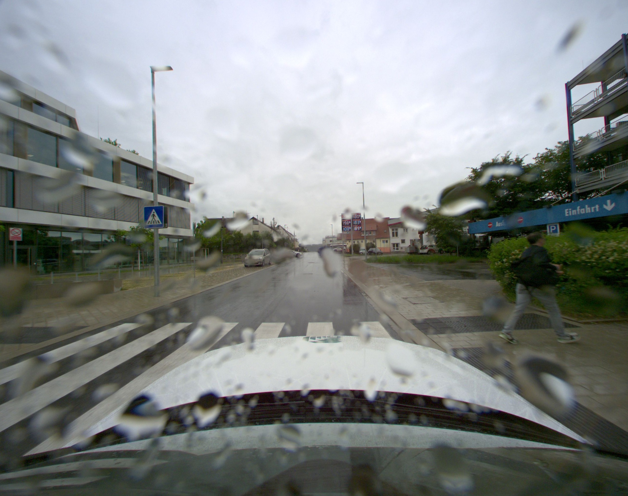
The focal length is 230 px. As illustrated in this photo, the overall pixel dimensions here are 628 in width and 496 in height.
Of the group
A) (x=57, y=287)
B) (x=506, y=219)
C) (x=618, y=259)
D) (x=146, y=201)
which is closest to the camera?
(x=618, y=259)

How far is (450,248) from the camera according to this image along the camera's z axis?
2288 centimetres

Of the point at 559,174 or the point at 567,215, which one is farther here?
the point at 559,174

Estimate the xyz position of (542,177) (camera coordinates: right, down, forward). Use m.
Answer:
(20.21, -6.18, 21.15)

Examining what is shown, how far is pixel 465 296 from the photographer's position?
6.54 m

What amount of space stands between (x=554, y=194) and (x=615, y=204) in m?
13.2

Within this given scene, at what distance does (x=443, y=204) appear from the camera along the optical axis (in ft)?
78.9

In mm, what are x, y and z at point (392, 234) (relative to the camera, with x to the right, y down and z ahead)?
(19906, -3354, 63150)

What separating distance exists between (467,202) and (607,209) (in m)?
10.7

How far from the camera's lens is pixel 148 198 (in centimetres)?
3022

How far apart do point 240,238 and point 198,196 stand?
47838mm

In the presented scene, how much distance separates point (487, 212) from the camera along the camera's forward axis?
21978mm

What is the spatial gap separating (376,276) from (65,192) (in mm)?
29782

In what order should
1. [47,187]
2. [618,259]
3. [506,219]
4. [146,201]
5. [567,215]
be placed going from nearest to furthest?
[618,259] < [567,215] < [506,219] < [47,187] < [146,201]

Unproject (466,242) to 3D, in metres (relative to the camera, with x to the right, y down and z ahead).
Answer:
(14.28, -0.39, 22.65)

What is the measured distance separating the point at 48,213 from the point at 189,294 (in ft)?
78.5

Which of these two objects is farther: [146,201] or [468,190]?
[146,201]

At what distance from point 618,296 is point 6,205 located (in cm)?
3424

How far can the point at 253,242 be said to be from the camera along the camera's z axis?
2018 inches

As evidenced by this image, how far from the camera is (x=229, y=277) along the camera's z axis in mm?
13149

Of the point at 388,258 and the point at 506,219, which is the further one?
the point at 388,258

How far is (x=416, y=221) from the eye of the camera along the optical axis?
33581 mm

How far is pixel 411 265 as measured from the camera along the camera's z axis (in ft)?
72.1
